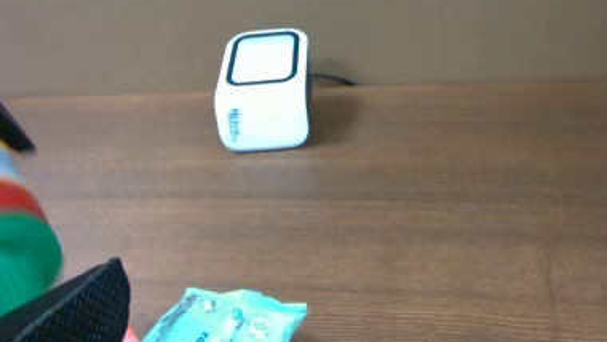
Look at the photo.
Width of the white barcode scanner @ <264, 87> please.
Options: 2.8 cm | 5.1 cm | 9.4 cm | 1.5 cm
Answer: 9.4 cm
